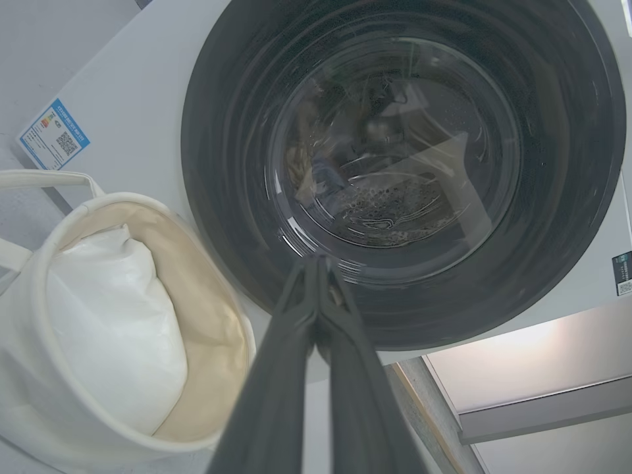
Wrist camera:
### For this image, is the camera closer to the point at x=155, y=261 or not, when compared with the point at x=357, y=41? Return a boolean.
False

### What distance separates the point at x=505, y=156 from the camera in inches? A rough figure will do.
15 inches.

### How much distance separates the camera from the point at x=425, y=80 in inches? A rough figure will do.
14 inches.

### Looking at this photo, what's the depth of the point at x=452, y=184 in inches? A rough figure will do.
17 inches.

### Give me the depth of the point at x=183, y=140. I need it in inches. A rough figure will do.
15 inches.

